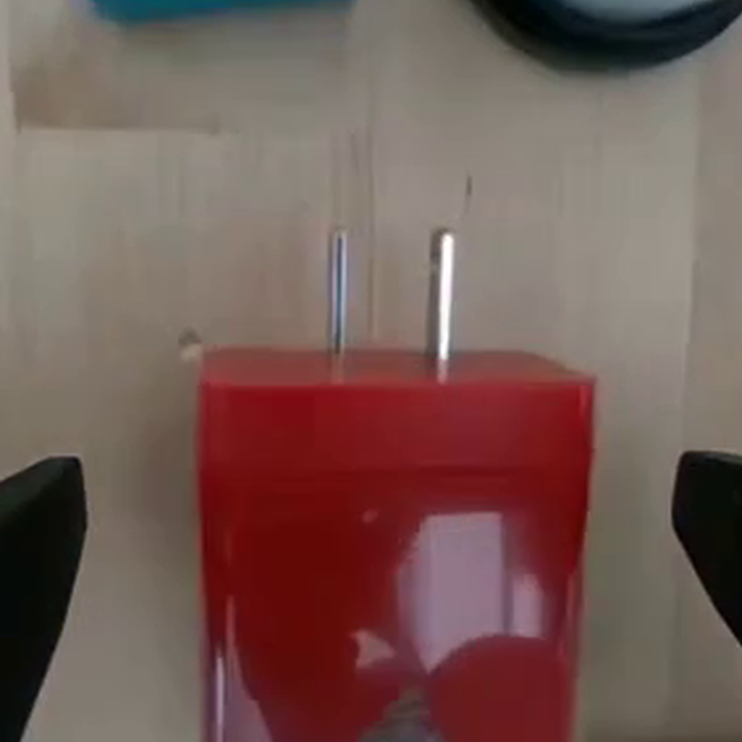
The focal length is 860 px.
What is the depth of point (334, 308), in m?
0.118
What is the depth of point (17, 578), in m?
0.089
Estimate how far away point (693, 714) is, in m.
0.132
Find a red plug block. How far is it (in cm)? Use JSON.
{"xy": [394, 578], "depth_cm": 9.5}
